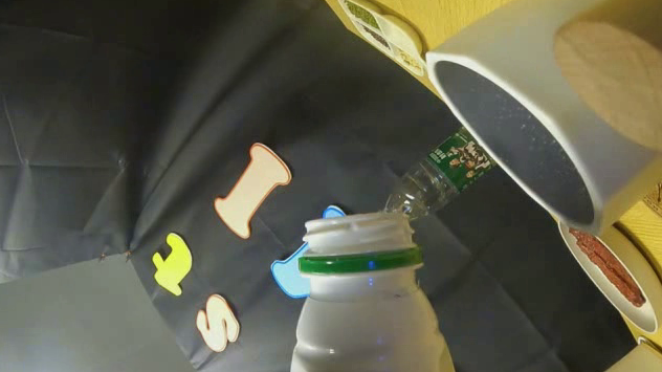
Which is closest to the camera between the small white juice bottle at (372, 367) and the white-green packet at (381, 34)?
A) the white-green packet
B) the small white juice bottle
B)

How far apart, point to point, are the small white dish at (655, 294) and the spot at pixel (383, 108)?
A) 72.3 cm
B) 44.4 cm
A)

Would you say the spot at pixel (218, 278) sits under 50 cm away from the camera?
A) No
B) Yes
A)

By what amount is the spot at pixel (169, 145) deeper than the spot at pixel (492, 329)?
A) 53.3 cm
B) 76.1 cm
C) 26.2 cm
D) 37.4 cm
D)

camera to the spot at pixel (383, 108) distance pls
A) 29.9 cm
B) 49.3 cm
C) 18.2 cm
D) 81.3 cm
D)

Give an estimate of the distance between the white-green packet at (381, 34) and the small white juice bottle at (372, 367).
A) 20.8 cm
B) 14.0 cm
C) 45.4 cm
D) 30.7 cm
C)

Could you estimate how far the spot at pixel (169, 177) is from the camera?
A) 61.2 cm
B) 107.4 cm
B)

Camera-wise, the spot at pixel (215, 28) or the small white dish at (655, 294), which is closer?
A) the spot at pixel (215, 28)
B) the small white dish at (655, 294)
B)

